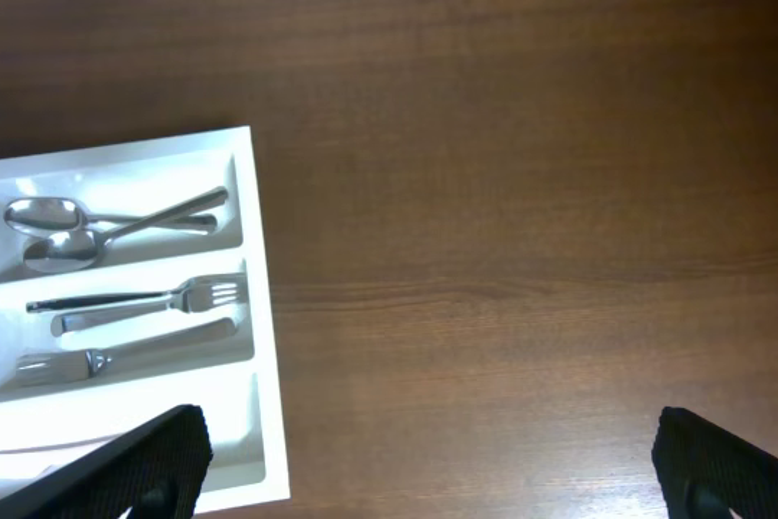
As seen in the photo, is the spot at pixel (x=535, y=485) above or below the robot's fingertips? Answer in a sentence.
The spot at pixel (x=535, y=485) appears below the robot's fingertips in the photo.
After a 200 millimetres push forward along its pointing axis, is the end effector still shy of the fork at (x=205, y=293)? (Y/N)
Y.
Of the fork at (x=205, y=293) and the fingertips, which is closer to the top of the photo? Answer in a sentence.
The fork at (x=205, y=293) is closer to the top edge than the fingertips.
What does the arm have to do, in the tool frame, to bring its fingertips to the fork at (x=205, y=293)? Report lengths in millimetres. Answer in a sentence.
Move 217 millimetres to the left, 148 millimetres down and 324 millimetres forward.
